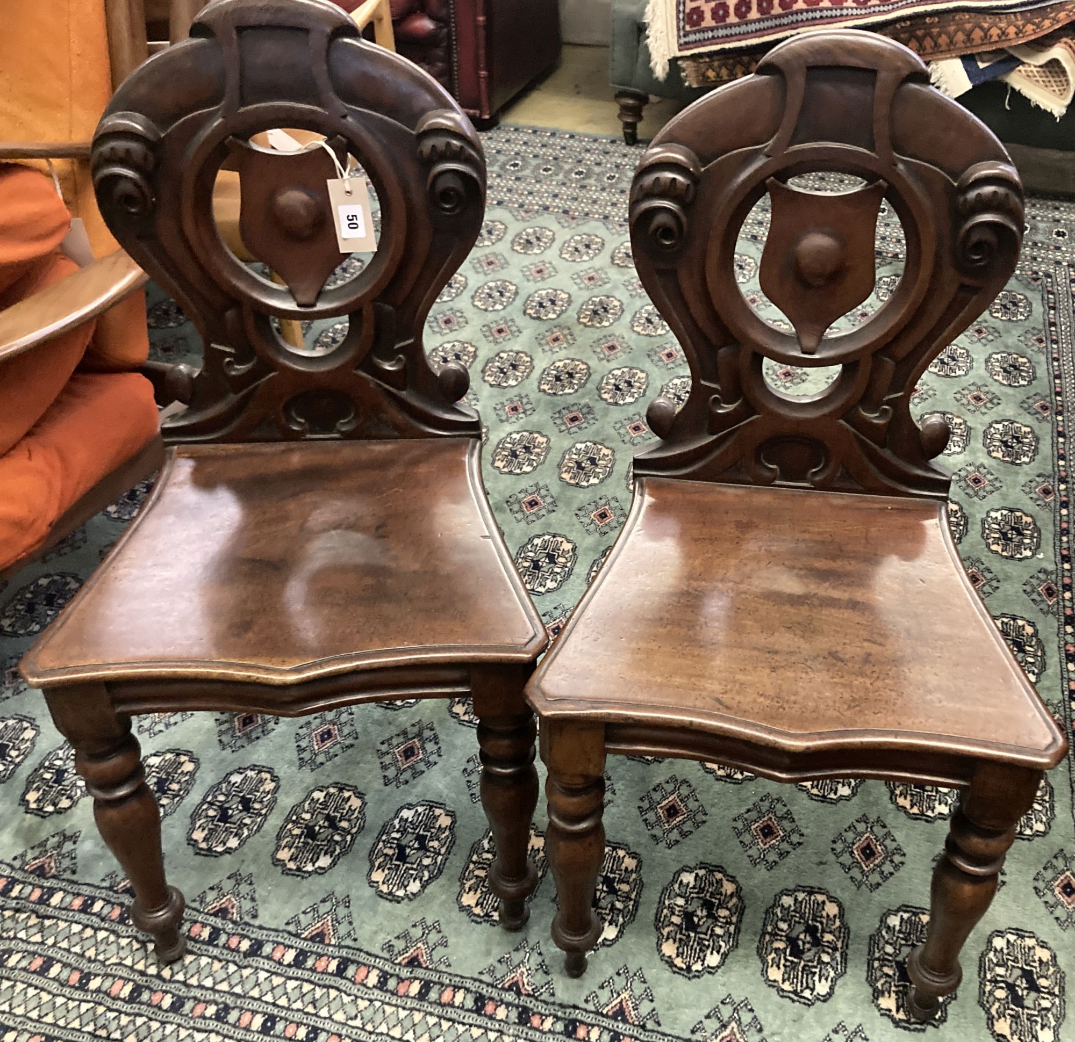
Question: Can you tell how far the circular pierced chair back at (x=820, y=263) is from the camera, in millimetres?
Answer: 1301 mm from the camera.

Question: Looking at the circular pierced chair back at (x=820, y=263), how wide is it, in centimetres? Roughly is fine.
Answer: That'd be about 40 cm.

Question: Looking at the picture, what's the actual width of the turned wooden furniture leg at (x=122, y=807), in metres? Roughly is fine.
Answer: The turned wooden furniture leg at (x=122, y=807): about 0.05 m.

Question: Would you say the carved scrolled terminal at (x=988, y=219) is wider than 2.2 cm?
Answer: Yep.

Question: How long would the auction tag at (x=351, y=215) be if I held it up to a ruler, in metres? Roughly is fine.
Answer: Maybe 0.07 m.

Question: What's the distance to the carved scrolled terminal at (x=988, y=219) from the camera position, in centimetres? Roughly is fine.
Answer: Somewhere near 125 cm.

